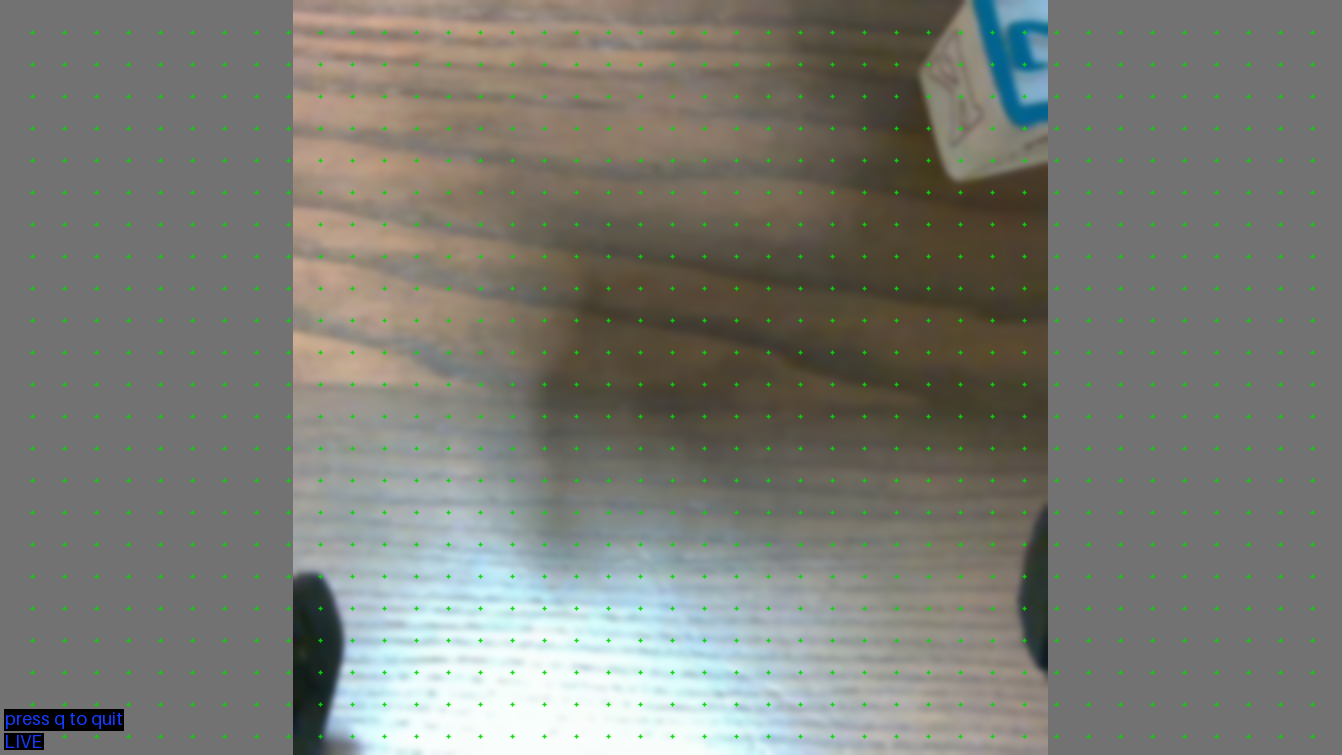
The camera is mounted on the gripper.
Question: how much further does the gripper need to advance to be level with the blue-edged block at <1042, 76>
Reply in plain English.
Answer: Around 7.0 cm to go.

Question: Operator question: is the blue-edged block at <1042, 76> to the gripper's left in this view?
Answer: No.

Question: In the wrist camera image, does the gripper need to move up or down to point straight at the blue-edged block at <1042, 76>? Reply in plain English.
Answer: Up.

